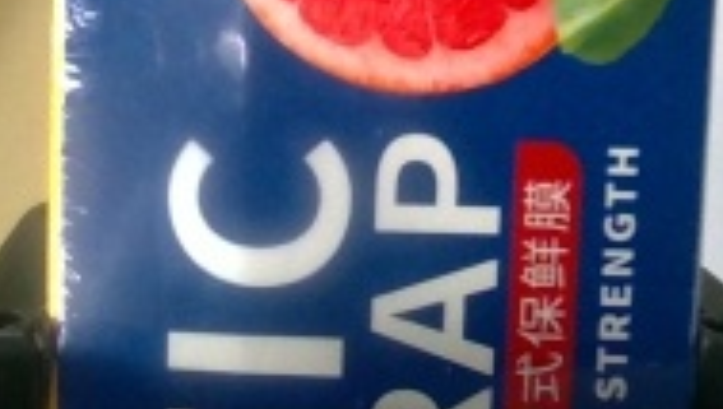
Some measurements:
**Question:** What's the range from the camera to the box at (x=388, y=330)? A rough figure will do.
**Answer:** It's 7 cm away.

